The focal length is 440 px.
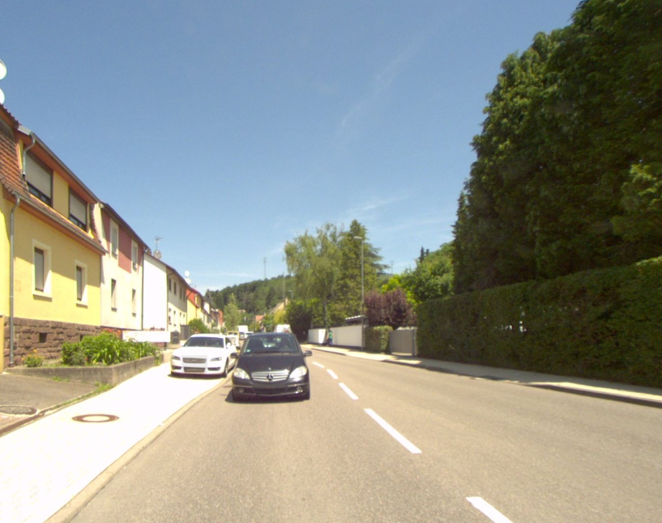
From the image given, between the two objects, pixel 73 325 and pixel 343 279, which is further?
pixel 343 279

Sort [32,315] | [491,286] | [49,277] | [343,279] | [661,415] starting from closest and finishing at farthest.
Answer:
[661,415] → [32,315] → [49,277] → [491,286] → [343,279]

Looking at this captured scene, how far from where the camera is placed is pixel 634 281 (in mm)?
10908

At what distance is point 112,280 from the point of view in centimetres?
1991

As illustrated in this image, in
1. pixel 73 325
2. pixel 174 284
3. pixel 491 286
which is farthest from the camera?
pixel 174 284

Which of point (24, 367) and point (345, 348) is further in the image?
point (345, 348)

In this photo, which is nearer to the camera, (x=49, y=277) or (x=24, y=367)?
(x=24, y=367)

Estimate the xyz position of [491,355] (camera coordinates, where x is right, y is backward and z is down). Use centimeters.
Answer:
(553, -1612, 341)

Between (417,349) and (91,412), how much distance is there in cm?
1895

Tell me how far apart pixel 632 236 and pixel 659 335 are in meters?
2.42

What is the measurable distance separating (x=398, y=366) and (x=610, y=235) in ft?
29.0

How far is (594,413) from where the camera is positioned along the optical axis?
334 inches

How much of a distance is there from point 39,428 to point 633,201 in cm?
1294

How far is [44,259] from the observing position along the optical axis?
1318cm

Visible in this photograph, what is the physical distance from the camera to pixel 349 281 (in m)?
42.5

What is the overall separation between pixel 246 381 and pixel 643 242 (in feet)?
36.5

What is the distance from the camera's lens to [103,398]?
31.1ft

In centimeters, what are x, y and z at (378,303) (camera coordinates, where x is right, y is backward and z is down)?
(302, -3038, 298)

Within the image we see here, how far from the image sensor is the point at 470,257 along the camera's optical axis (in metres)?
19.4

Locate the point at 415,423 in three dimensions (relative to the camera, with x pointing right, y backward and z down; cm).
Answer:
(144, -762, 286)

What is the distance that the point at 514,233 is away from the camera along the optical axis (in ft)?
53.8

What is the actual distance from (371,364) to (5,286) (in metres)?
15.5

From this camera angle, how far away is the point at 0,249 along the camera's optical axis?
34.3 feet
